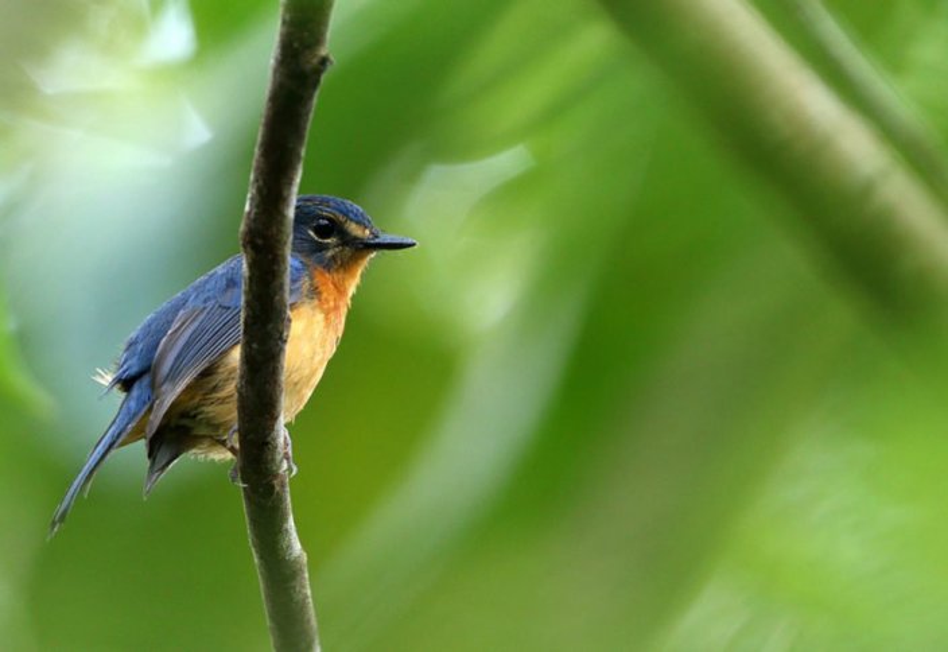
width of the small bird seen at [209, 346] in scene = 5 centimeters
